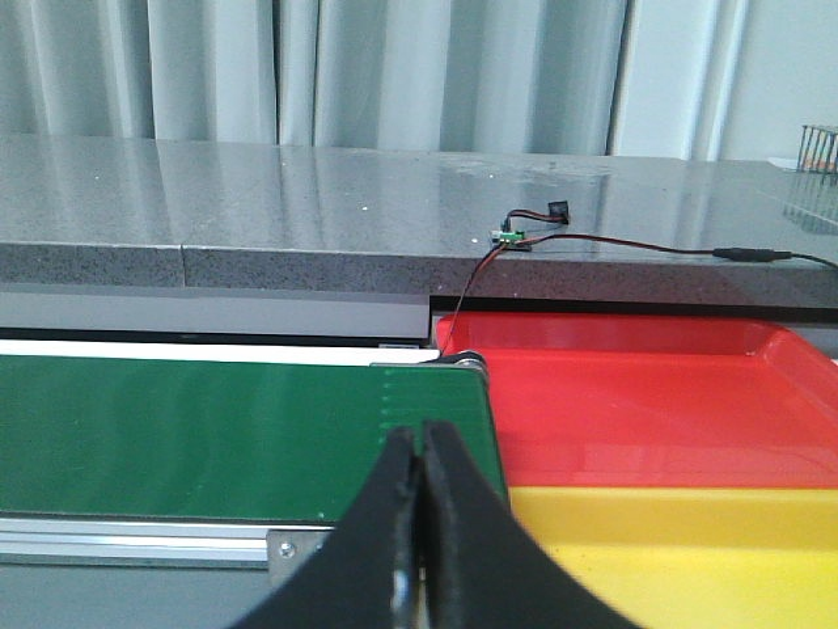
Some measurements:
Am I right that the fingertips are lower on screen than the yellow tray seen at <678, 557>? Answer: No
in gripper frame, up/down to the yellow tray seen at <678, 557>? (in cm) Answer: 19.3 centimetres down
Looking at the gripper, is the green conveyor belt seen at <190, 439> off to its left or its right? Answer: Left
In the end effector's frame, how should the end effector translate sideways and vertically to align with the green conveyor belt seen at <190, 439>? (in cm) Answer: 12.4 centimetres left, then 12.0 centimetres down
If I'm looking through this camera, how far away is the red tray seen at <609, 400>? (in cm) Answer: 52.6 centimetres
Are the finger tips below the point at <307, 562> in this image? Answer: No
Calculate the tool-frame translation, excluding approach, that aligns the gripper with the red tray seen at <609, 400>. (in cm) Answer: 15.2 centimetres right, then 19.1 centimetres down
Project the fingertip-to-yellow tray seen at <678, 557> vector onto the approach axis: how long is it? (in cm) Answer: 19.4 centimetres
